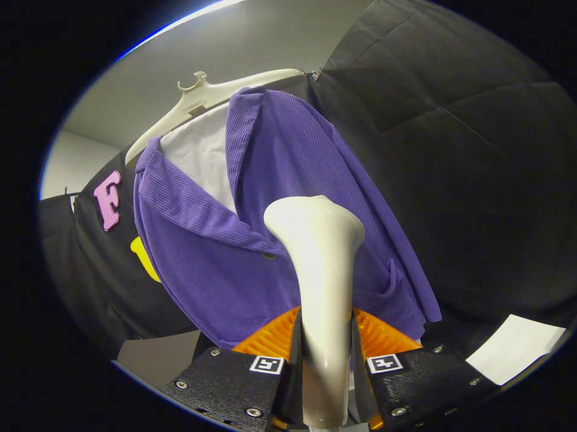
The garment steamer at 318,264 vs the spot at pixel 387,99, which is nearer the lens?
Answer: the garment steamer at 318,264
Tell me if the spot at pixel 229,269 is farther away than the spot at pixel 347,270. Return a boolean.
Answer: true
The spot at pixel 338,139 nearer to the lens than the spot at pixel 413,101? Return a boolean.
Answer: true
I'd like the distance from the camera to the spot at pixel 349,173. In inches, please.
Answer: 8.0 inches
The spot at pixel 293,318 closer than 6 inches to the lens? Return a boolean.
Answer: true
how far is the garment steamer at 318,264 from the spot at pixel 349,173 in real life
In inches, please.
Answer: 5.1 inches
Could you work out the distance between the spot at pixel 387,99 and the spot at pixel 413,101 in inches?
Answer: 5.2 inches
